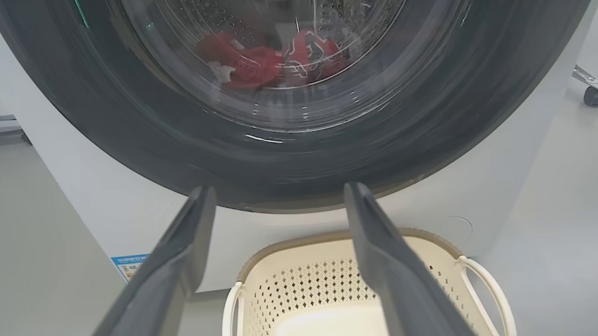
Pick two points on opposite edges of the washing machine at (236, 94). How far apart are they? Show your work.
Real span ≈ 54.9 cm
Endpoints: (6, 94), (561, 94)
Span in pixels = 561 - 6 = 555 px
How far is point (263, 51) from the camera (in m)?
0.38
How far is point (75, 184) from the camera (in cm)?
36.7
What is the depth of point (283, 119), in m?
0.35
